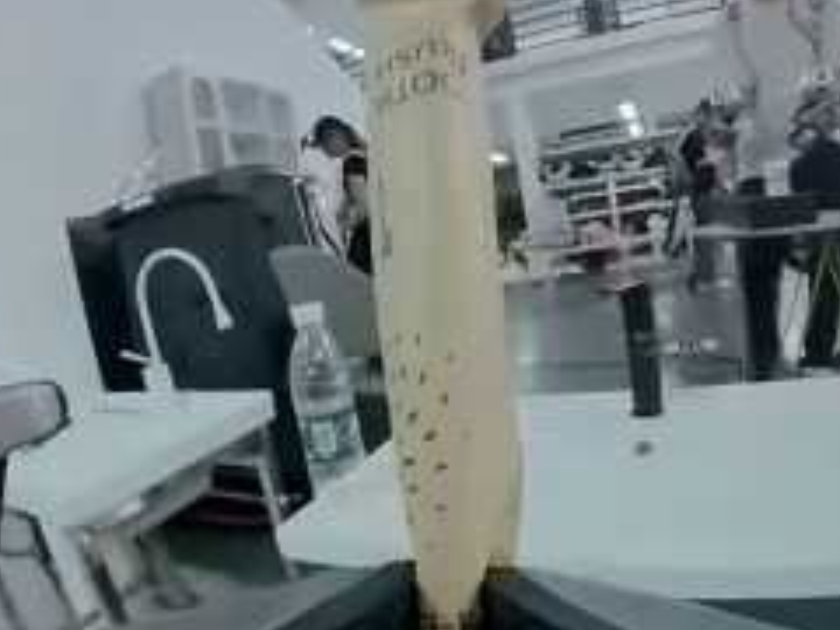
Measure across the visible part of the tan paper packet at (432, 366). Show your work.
Actual size ≈ 2.5 cm
Endpoints: (388, 368), (510, 365)
Apparent size = √((510 - 388)² + (368 - 365)²) = 122 px
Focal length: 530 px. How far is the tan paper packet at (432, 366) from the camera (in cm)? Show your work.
Distance from the camera = focal length · actual size / apparent size = 530 · 2.5 / 122 = 10.9 cm
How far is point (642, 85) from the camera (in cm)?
509.2
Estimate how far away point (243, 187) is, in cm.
130.3
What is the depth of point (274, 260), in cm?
108.6
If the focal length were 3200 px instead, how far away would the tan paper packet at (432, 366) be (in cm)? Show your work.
Distance from the camera = focal length · actual size / apparent size = 3200 · 2.5 / 122 = 65.6 cm
